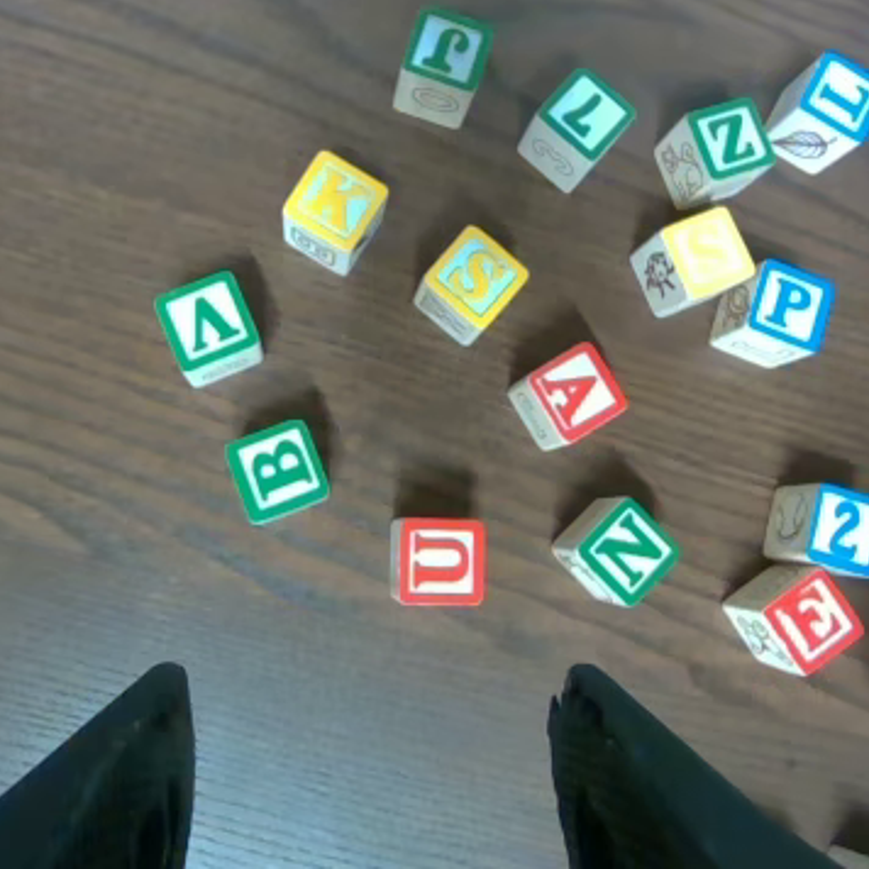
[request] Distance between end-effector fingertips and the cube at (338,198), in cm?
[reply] roughly 23.3 centimetres
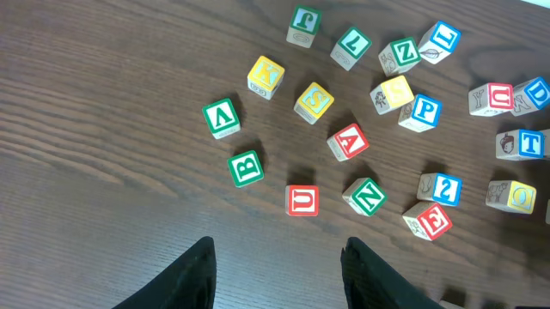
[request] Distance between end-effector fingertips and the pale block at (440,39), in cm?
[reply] roughly 33.4 centimetres
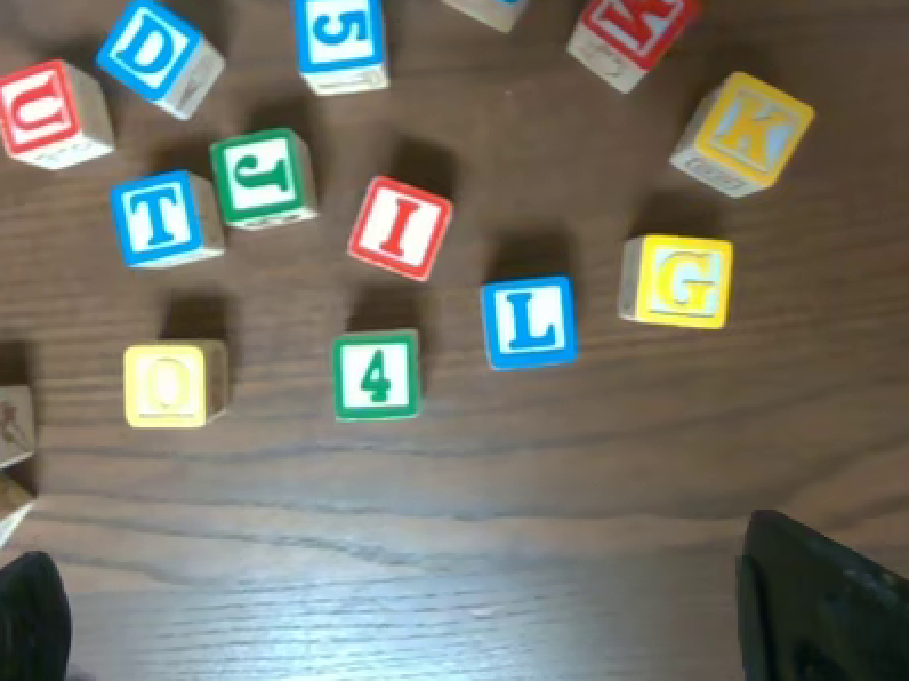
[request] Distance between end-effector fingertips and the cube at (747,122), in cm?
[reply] roughly 22.6 centimetres
